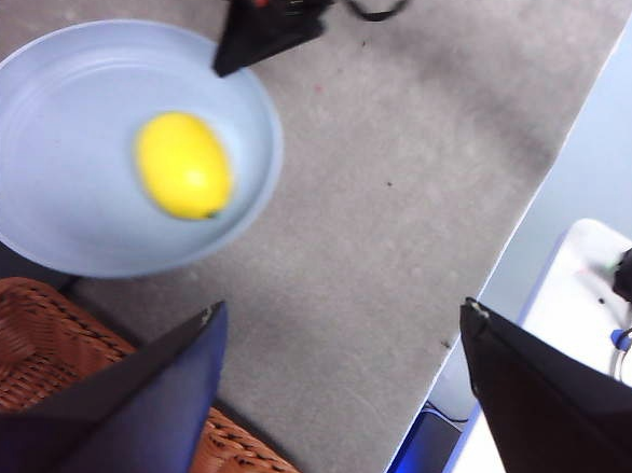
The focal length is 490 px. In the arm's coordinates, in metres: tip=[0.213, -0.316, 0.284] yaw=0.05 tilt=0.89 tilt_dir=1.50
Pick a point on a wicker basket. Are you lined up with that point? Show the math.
Wicker basket: pixel (36, 351)
Going straight down, the gripper lands at: (296, 435)
Error right in the image ≈ -0.194 m
Error up in the image ≈ 0.054 m
Image right, in the arm's axes = (cos(yaw), sin(yaw)) = (cos(0.05), sin(0.05)) = (0.999, 0.050)
Image up, in the arm's axes = (-sin(yaw), cos(yaw)) = (-0.050, 0.999)
Move = error right · image right + error up · image up = -0.194 · (0.999, 0.050) + 0.054 · (-0.050, 0.999) = (-0.197, 0.044) m
Goal = tip + move = (0.213, -0.316) + (-0.197, 0.044) = (0.016, -0.272) m
Length of the move = √((-0.197)² + 0.044²) = 0.202 m
Lined up (within 0.02 m)? 0.202 ≥ 0.02, so no
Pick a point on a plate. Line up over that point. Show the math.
Plate: pixel (68, 228)
Going straight down, the gripper lands at: (296, 435)
Error right in the image ≈ -0.189 m
Error up in the image ≈ 0.147 m
Image right, in the arm's axes = (cos(yaw), sin(yaw)) = (cos(0.05), sin(0.05)) = (0.999, 0.050)
Image up, in the arm's axes = (-sin(yaw), cos(yaw)) = (-0.050, 0.999)
Move = error right · image right + error up · image up = -0.189 · (0.999, 0.050) + 0.147 · (-0.050, 0.999) = (-0.196, 0.137) m
Goal = tip + move = (0.213, -0.316) + (-0.196, 0.137) = (0.017, -0.179) m
Length of the move = √((-0.196)² + 0.137²) = 0.239 m
Lined up before the move (within 0.02 m)? 0.239 ≥ 0.02, so no
